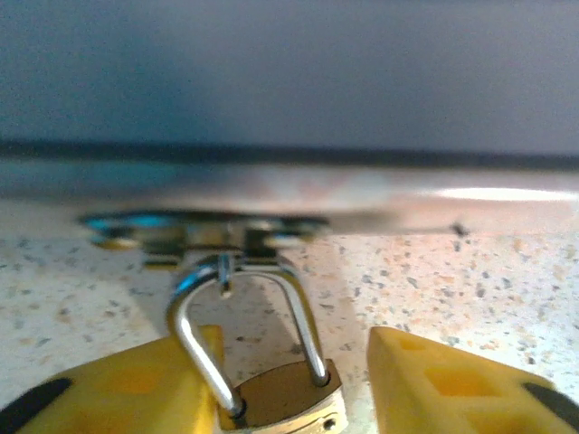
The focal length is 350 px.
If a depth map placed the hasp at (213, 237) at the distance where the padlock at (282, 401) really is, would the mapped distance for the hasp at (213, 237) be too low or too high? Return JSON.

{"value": "too high"}

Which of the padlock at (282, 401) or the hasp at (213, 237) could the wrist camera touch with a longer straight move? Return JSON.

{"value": "the padlock"}

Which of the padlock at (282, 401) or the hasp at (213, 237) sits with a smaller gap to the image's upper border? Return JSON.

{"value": "the hasp"}

